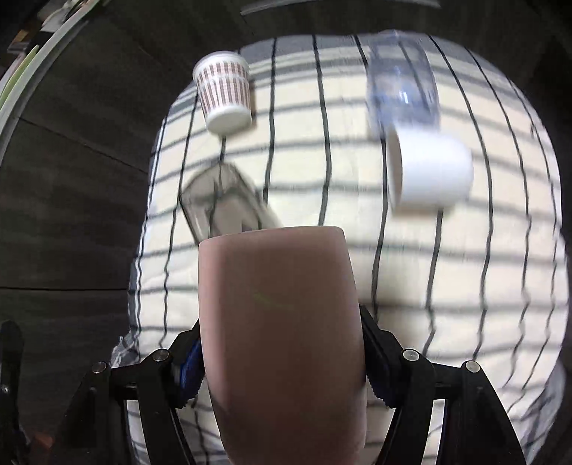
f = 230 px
**How far is point (354,182) from where the picture was taken?**
8.3 inches

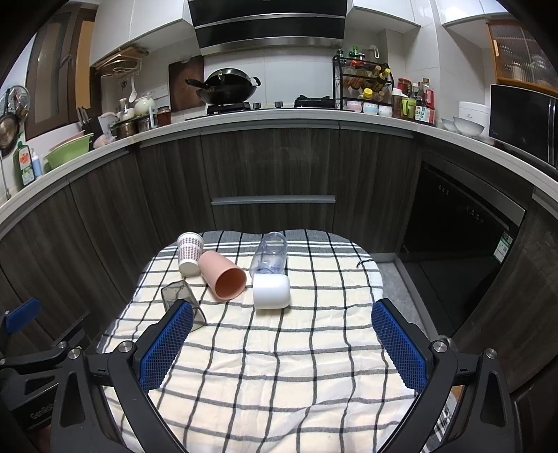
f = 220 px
**How far is point (320,389) from where the picture was taken?**
10.4 inches

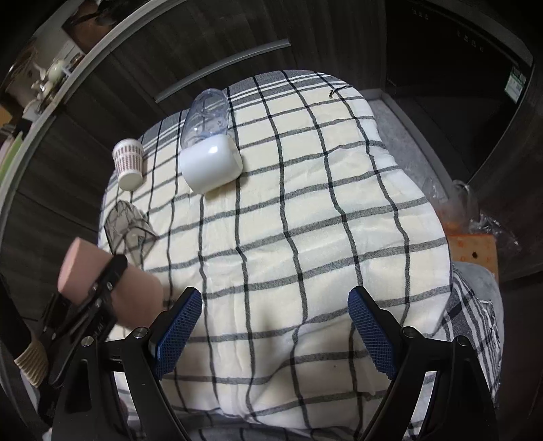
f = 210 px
**How far is point (346,108) from where the picture was taken?**
10.7 inches

